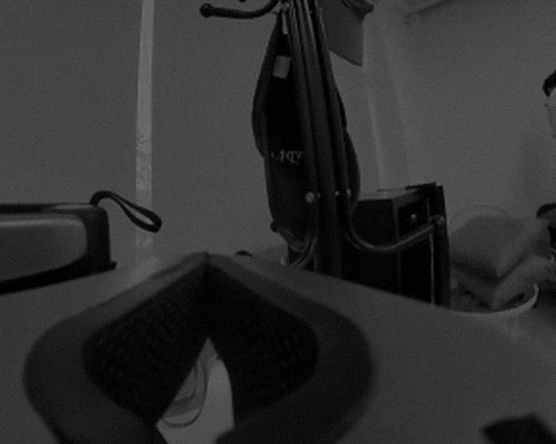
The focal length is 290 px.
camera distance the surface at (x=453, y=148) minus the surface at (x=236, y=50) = 1245 mm
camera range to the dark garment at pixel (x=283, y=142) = 353 mm
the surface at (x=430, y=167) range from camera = 2193 mm
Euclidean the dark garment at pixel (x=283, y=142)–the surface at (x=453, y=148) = 2490 mm
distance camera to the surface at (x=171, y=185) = 910 mm
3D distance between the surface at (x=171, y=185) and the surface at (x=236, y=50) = 643 mm
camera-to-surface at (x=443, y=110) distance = 2288 mm
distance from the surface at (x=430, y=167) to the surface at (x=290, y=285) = 2441 mm
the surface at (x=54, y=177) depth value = 652 mm
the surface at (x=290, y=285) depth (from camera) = 98 mm
